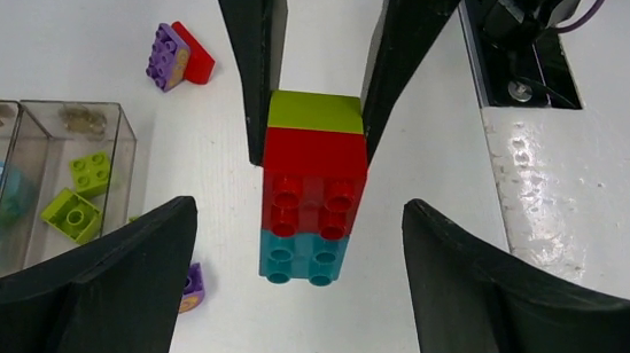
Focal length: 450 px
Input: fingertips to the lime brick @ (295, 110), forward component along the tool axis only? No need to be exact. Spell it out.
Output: One inch.
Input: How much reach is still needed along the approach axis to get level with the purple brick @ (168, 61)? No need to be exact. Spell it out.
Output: Ten inches.
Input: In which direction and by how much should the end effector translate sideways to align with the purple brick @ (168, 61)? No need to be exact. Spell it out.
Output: Left by five inches.
